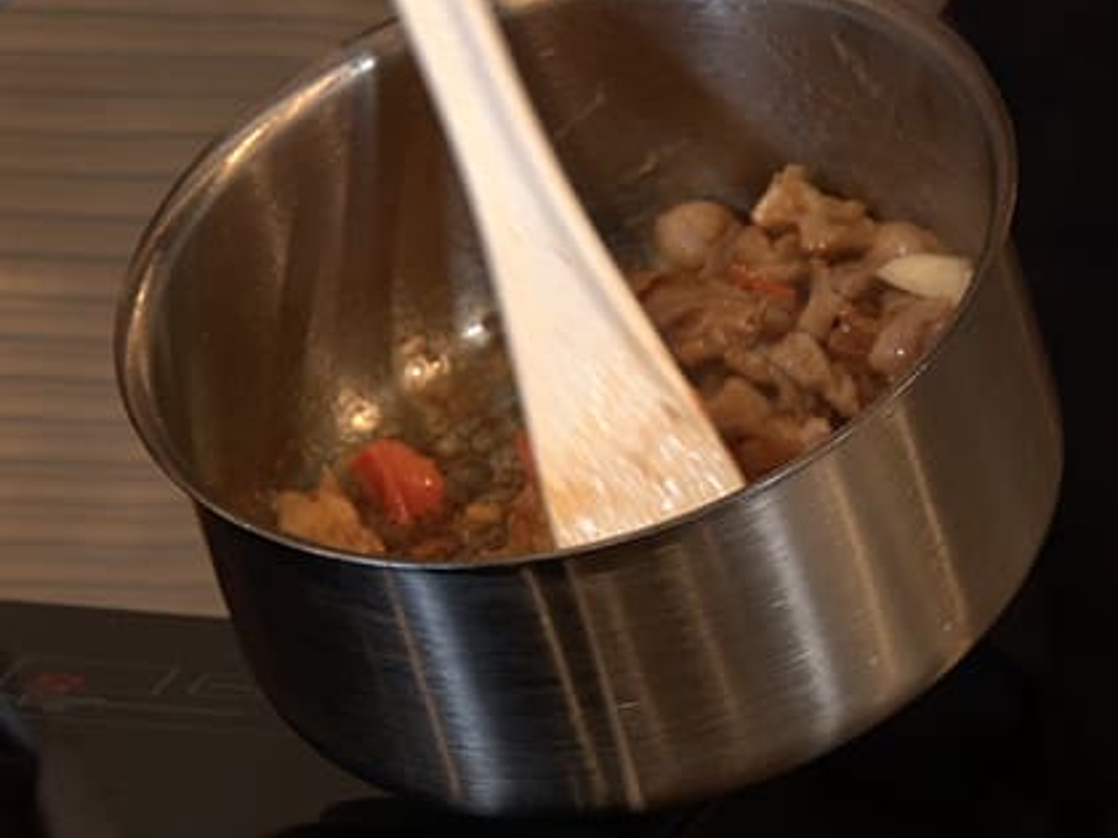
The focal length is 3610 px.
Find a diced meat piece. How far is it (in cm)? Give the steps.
Pixel: (813, 216)
Endpoints: (765, 192), (871, 243)
Apparent span = sqrt((871 - 765)**2 + (243 - 192)**2) = 118 px
Real span ~ 2.3 cm
Depth = focal length * real span / apparent span = 3610 * 2.3 / 118 = 70.4 cm
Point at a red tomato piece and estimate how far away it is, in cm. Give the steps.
Pixel: (400, 480)
Endpoints: (360, 450), (437, 512)
Apparent span = sqrt((437 - 360)**2 + (512 - 450)**2) = 99 px
Real span ~ 1.9 cm
Depth = focal length * real span / apparent span = 3610 * 1.9 / 99 = 69.3 cm
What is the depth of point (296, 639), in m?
0.584
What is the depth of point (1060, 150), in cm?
71.7
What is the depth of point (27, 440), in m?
0.696
